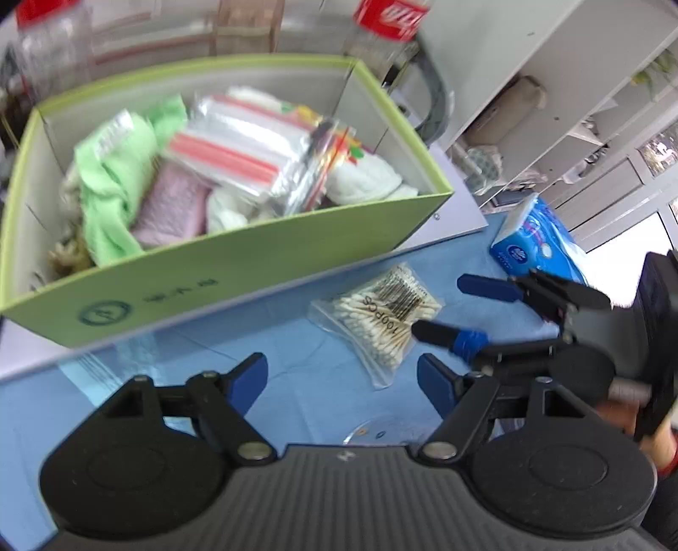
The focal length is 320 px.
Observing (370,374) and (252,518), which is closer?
(252,518)

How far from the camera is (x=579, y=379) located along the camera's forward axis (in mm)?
127

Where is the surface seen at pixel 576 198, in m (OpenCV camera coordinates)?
(1.019, -0.375, 1.116)

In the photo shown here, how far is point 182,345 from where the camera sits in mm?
196

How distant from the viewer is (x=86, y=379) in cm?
15.9

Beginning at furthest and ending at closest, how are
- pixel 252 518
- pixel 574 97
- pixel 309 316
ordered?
1. pixel 574 97
2. pixel 309 316
3. pixel 252 518

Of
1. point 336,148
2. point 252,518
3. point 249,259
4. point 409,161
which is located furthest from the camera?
point 409,161

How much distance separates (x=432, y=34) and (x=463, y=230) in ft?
0.866

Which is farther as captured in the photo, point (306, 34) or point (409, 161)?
point (306, 34)

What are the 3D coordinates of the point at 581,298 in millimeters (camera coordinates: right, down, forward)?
(177, 13, 193)

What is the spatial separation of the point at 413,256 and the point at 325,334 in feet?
0.375

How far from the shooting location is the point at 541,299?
215 millimetres

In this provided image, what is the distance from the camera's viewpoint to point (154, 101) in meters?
0.176

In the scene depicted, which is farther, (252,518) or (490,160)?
(490,160)

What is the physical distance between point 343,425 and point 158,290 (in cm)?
15.8

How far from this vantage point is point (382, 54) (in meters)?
0.246

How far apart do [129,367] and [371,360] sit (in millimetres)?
184

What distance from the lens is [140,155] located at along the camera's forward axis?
0.503ft

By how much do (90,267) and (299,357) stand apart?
0.160 metres

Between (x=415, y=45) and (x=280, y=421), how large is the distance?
1.168ft

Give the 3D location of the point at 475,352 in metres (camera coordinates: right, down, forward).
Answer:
(0.073, 0.041, 0.171)

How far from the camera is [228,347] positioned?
0.209m

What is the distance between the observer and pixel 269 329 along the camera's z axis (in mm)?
224
